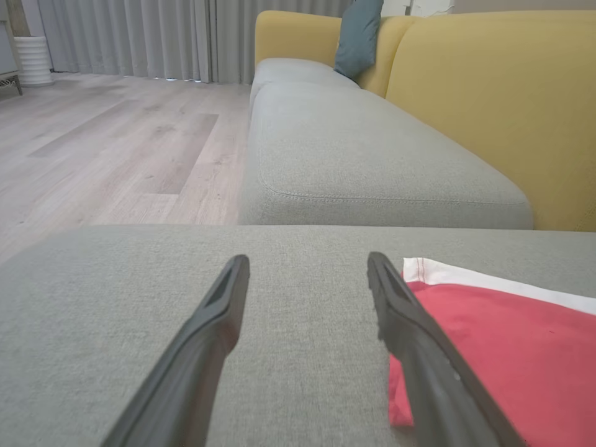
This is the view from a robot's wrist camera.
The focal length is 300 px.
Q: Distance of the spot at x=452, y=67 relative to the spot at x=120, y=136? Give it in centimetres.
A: 158.8 centimeters.
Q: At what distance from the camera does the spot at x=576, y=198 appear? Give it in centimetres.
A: 53.4 centimeters.
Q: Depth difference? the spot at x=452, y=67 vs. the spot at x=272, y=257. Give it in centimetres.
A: 63.5 centimeters.
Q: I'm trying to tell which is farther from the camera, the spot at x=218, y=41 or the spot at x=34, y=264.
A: The spot at x=218, y=41.
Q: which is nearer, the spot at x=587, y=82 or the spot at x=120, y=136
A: The spot at x=587, y=82.
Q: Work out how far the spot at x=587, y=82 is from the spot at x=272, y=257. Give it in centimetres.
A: 65.5 centimeters.
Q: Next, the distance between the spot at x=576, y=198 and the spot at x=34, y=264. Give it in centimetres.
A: 80.6 centimeters.
